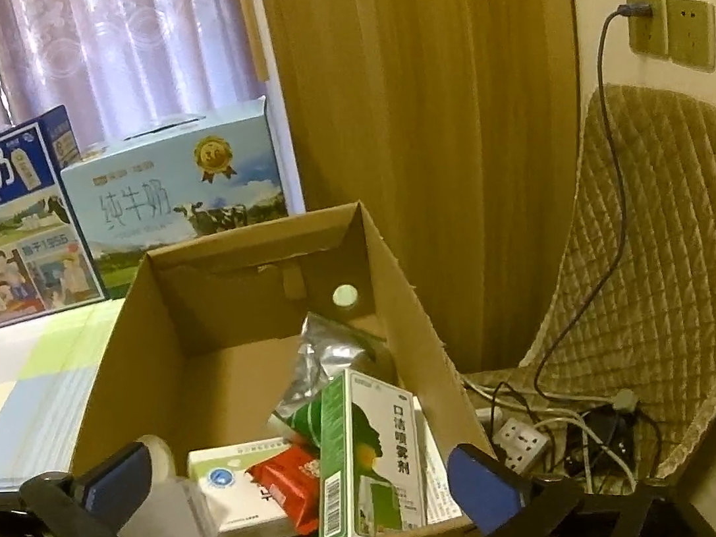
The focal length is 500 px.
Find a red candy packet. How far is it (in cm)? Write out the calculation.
Pixel: (288, 477)
Edge pixels: (277, 503), (319, 468)
Span in the image = sqrt((319 - 277)^2 + (503 - 468)^2) = 55 px
Real span ≈ 3.4 cm
Distance from the camera = focal length * real span / span in the image = 500 * 3.4 / 55 = 30.9 cm
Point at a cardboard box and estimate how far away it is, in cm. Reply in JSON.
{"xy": [196, 176], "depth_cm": 57.6}
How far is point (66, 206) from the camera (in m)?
0.583
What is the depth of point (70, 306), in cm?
67.0
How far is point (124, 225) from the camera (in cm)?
60.4
